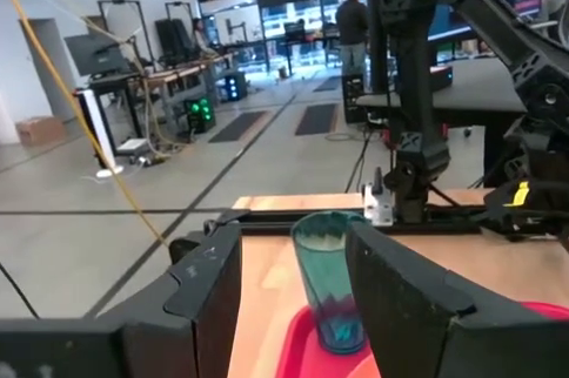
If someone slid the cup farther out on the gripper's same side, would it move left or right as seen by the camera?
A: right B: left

A

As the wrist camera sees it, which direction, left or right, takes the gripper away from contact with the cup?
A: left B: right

A

